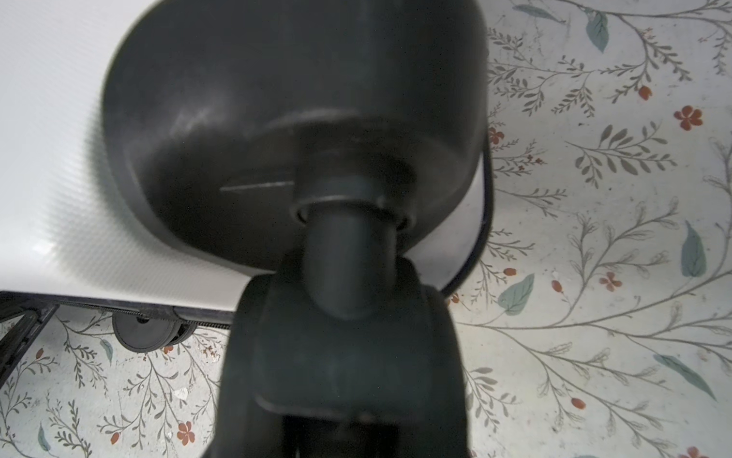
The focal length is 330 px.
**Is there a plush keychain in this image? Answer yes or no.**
No.

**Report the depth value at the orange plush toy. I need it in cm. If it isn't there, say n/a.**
n/a

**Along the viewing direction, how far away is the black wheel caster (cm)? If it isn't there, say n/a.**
26.7 cm.

